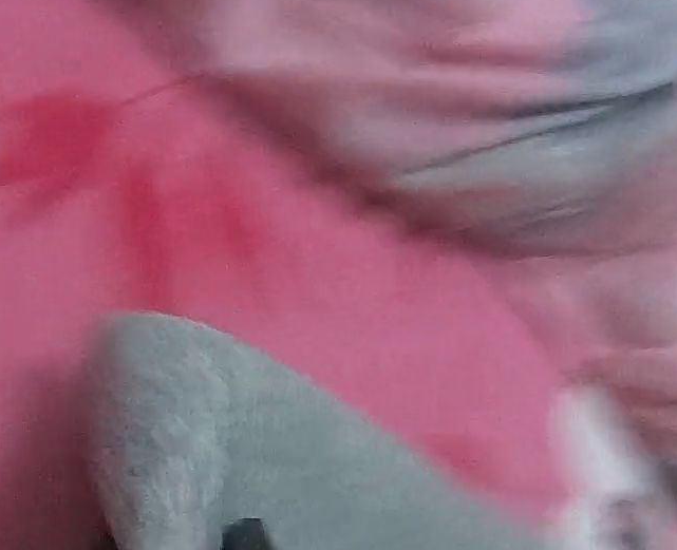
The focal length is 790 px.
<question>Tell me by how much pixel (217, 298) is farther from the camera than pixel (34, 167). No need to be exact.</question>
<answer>37 millimetres</answer>
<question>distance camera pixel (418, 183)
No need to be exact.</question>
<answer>347 millimetres</answer>
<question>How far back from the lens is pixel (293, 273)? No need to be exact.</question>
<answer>300 millimetres</answer>
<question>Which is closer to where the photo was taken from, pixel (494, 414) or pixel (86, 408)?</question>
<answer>pixel (86, 408)</answer>
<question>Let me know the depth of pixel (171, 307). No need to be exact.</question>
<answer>233 millimetres</answer>
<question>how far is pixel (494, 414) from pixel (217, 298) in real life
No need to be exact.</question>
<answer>187 millimetres</answer>
